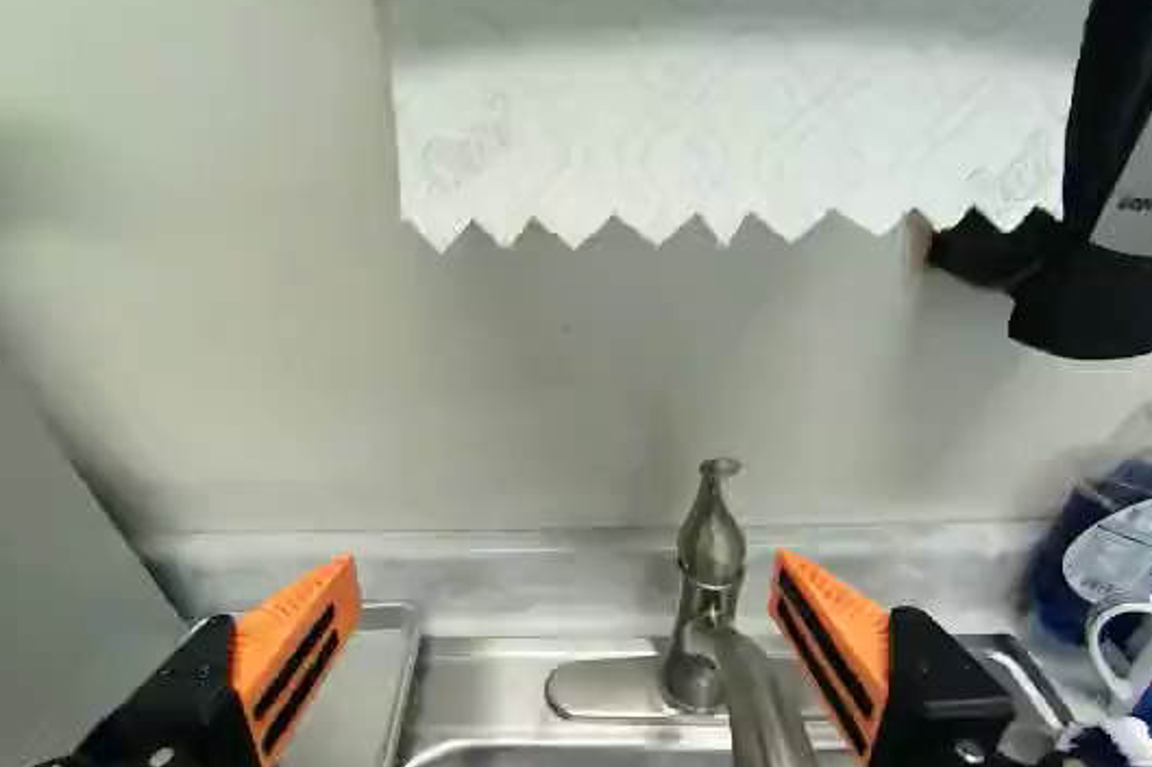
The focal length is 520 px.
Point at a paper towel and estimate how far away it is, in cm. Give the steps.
Position in the image: (654, 66)
Opposite edges: (393, 75), (1072, 75)
Size in pixels = 1072 − 393 = 679 px
Physical size ≈ 20.1 cm
Depth = focal length × physical size ÷ size in pixels = 520 × 20.1 ÷ 679 = 15.4 cm
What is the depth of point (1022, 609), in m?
0.493
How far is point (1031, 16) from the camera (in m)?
0.142
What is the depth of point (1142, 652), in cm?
39.0
